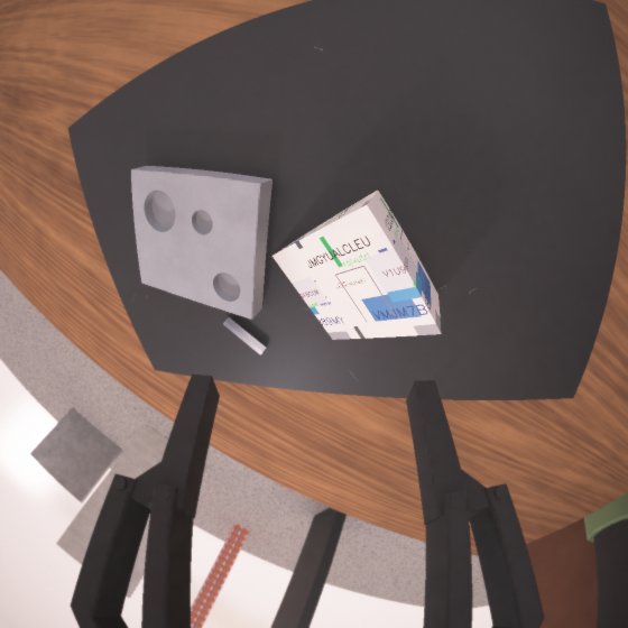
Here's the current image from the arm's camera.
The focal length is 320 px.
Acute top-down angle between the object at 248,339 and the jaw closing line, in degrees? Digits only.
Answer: 36
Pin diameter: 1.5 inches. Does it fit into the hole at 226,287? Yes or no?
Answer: no
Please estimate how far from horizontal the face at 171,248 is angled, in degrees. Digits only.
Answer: 0
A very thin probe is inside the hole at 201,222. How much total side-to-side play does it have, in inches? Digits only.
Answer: 0.6
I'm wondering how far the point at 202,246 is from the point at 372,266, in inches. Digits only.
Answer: 4.0
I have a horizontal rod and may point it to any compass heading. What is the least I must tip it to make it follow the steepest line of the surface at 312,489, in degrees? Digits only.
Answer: 0
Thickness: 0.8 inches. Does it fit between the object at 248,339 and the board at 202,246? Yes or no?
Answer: no
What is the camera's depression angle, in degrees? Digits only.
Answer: 54
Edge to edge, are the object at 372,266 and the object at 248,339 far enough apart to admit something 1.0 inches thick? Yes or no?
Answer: yes
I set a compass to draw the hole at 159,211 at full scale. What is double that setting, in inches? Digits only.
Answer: 1.1
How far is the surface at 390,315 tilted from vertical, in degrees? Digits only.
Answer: 62
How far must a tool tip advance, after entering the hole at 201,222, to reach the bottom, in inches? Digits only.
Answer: 0.2
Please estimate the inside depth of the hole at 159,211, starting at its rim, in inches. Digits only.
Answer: 0.3
